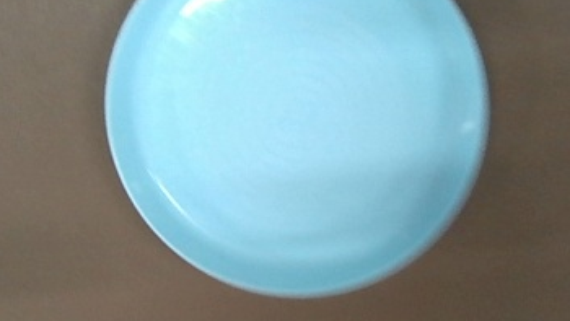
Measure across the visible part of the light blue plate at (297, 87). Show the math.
True size ≈ 18.5 cm
Edges: (106, 107), (487, 107)
Size in the image = 487 - 106 = 381 px
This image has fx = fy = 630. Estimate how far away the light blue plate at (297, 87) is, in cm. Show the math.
Depth = focal length · true size / size in the image = 630 · 18.5 / 381 = 30.6 cm
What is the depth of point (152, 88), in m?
0.305
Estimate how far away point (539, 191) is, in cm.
35.4
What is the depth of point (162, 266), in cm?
35.2
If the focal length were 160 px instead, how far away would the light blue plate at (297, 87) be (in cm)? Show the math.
Depth = focal length · true size / size in the image = 160 · 18.5 / 381 = 7.8 cm
